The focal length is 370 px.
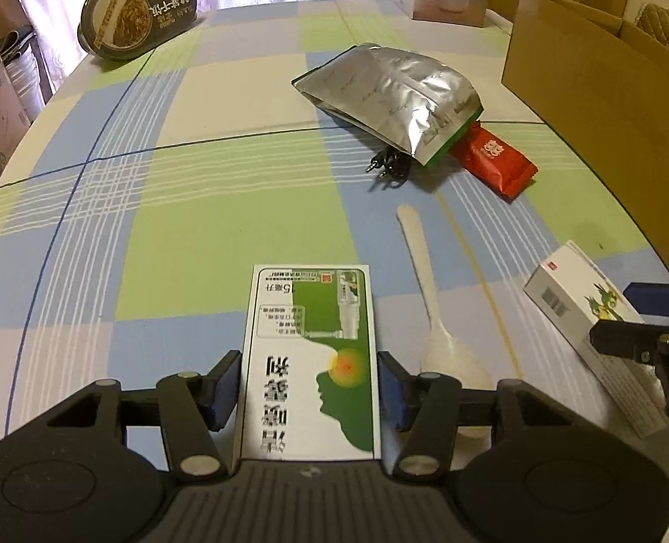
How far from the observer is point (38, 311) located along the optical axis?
18.9 centimetres

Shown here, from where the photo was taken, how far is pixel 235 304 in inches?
7.89

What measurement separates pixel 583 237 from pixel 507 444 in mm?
241

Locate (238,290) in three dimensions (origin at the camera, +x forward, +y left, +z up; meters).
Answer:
(0.206, 0.054, -0.011)

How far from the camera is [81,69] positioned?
1.364ft

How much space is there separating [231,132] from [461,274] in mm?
219

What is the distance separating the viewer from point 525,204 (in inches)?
10.04

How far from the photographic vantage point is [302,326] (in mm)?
143

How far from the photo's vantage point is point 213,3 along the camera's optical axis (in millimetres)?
1143

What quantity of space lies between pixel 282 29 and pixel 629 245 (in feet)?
1.657

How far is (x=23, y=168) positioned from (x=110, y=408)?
0.368m

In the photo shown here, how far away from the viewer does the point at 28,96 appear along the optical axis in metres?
0.920

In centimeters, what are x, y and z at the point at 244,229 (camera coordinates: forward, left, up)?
(23.3, 5.7, 2.7)

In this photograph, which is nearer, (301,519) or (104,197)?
(301,519)

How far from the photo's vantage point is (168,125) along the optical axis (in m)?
0.308

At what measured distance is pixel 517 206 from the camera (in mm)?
253

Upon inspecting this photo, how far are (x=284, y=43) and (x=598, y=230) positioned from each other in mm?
422

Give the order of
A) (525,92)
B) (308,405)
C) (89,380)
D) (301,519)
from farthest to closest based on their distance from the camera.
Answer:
1. (525,92)
2. (89,380)
3. (308,405)
4. (301,519)

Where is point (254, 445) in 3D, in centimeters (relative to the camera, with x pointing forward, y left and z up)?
(11.5, 2.6, -5.9)

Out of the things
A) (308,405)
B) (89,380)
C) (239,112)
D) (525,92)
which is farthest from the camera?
(525,92)

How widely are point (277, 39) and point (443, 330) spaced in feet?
1.444

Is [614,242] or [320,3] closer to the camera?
[614,242]

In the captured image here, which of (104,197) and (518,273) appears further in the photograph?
(104,197)
